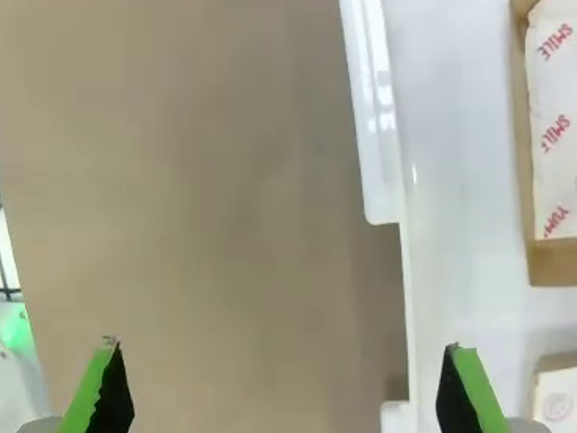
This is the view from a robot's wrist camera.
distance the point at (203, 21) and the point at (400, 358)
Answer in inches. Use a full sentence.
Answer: A straight line from the point at (203, 21) to the point at (400, 358) would be 8 in long.
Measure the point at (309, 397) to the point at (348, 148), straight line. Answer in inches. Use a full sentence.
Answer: Measured point to point, the point at (309, 397) and the point at (348, 148) are 6 in apart.
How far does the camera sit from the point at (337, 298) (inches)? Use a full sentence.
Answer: Relative to the camera, the point at (337, 298) sits at a depth of 12 in.
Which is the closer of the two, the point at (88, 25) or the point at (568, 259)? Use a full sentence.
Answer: Between the point at (568, 259) and the point at (88, 25), the nearer to the camera turns out to be the point at (568, 259).
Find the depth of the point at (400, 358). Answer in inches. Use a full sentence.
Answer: The camera's distance to the point at (400, 358) comes out to 12 in.
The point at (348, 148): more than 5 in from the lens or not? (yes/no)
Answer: yes
